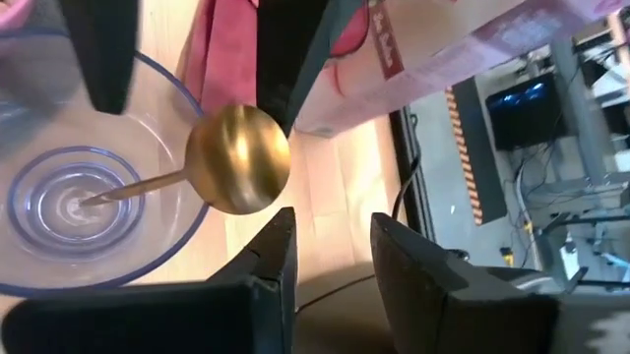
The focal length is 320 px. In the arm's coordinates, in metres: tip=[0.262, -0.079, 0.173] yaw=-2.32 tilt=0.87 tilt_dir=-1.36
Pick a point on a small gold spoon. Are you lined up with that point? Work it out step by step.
Small gold spoon: at (236, 156)
Spot straight below the gripper: (198, 257)
Gap right in the image: about -0.034 m, ignoring height (the point only appears right of the landing spot because of the viewpoint)
Gap up in the image: about 0.025 m
Image right, in the arm's axes = (cos(yaw), sin(yaw)) = (cos(-2.32), sin(-2.32)) = (-0.681, -0.732)
Image up, in the arm's axes = (-sin(yaw), cos(yaw)) = (0.732, -0.681)
Move = gap right * image right + gap up * image up = -0.034 * (-0.681, -0.732) + 0.025 * (0.732, -0.681) = (0.041, 0.008) m
New position = tip + move = (0.262, -0.079) + (0.041, 0.008) = (0.303, -0.071) m
Length of the move = sqrt(0.041^2 + 0.008^2) = 0.042 m
Lined up (within 0.02 m)? 0.042 >= 0.02, so no
